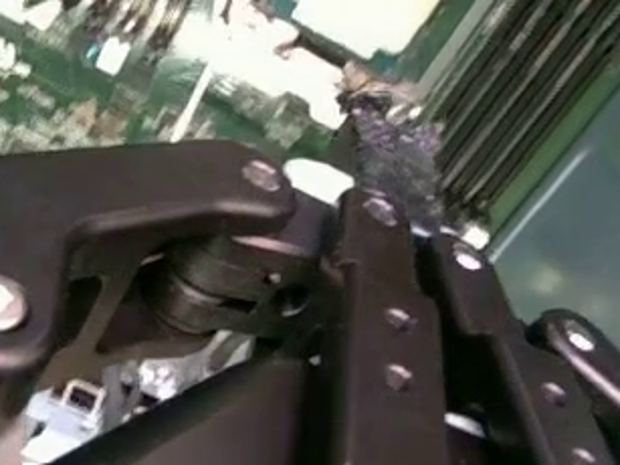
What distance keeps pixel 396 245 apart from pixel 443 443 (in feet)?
0.137

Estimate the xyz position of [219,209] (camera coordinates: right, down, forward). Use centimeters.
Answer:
(-1.2, -0.3, 10.3)

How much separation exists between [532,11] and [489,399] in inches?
7.16

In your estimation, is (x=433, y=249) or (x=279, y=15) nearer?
(x=433, y=249)

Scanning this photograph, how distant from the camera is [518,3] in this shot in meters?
0.248

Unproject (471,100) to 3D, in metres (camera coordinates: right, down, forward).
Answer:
(0.054, -0.044, 0.266)

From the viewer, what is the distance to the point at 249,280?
110mm

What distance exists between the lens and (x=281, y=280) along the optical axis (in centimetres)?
11.2

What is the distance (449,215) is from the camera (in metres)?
0.277

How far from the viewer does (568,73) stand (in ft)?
0.854

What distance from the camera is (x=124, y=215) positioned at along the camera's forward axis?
92 millimetres

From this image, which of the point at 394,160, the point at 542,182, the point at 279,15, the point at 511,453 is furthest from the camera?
the point at 542,182

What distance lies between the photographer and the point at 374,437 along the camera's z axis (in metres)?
0.073

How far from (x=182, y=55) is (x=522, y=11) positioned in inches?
4.31

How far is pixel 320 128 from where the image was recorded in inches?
10.84

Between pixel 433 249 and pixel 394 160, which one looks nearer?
pixel 433 249

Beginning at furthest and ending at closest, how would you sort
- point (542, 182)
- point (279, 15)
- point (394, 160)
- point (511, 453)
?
point (542, 182) → point (279, 15) → point (394, 160) → point (511, 453)

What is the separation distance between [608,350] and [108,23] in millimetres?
187

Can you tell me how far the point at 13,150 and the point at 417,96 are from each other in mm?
144

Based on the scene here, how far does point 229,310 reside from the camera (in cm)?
11.0

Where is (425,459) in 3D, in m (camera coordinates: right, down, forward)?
(0.011, 0.021, 0.074)

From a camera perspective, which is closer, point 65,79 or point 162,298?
point 162,298

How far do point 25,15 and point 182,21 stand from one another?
52 mm
